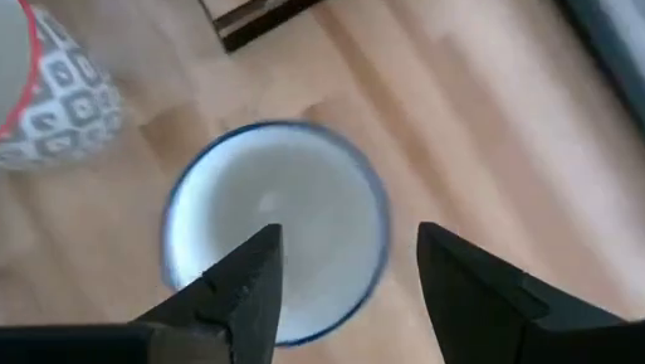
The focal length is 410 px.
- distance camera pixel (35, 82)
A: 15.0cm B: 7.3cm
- A
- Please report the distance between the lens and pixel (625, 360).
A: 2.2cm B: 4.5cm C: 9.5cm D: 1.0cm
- B
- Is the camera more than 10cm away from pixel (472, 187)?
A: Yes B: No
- A
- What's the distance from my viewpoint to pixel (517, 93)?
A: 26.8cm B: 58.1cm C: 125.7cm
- A
